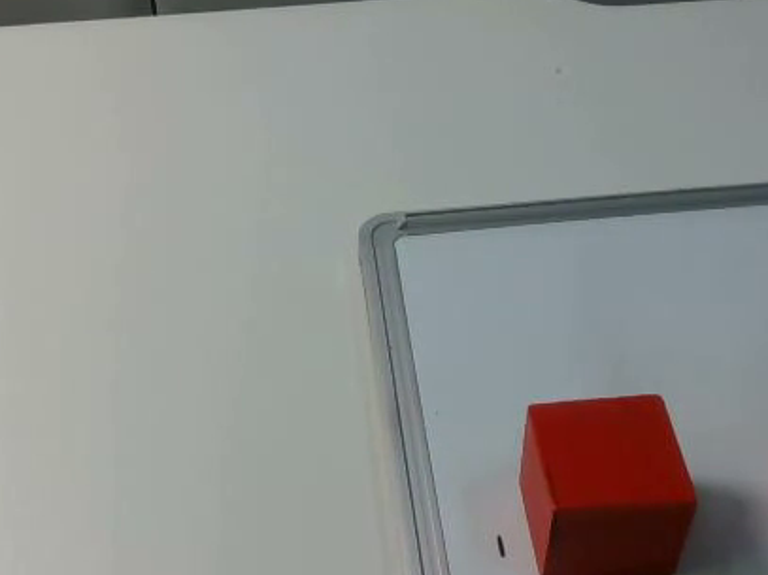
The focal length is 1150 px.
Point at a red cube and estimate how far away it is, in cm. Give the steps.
Pixel: (604, 479)
Edges: (523, 494), (691, 483)
Span in pixels = sqrt((691 - 523)^2 + (494 - 483)^2) = 168 px
Actual span ≈ 6.4 cm
Depth = focal length * actual span / span in pixels = 1150 * 6.4 / 168 = 43.8 cm
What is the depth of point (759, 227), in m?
0.57
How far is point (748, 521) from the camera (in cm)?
45.8
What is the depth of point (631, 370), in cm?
51.6
